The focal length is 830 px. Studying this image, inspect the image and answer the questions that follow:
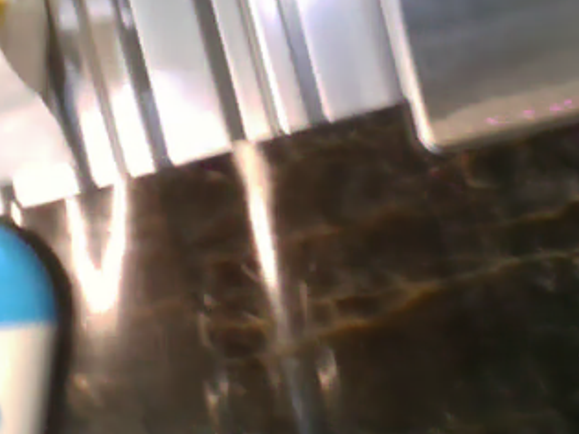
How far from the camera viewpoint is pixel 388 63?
15.87 inches

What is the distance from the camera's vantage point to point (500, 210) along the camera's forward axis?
1.315 ft

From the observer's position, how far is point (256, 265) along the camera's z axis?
403mm

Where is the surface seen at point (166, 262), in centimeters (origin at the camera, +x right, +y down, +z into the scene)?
(-6.1, 2.2, 40.5)

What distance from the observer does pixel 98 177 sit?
1.335 ft

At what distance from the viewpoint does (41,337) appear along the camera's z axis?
38.7 centimetres

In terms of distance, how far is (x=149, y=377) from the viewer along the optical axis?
0.405 metres

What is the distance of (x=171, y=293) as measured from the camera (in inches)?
15.93

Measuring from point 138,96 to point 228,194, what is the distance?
6.6cm

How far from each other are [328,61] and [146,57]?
0.089 m

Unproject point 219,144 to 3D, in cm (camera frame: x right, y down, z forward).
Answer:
(-3.4, -3.6, 40.5)

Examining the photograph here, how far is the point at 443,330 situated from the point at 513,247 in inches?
2.02

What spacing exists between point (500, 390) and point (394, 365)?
0.051 metres

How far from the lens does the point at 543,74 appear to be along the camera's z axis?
0.392 metres

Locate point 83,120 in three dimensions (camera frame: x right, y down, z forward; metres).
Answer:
(-0.102, -0.048, 0.408)

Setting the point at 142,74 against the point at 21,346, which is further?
the point at 142,74

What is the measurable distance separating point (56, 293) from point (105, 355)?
0.130 ft

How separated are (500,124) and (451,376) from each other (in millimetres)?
121

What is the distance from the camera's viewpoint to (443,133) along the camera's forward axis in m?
0.392
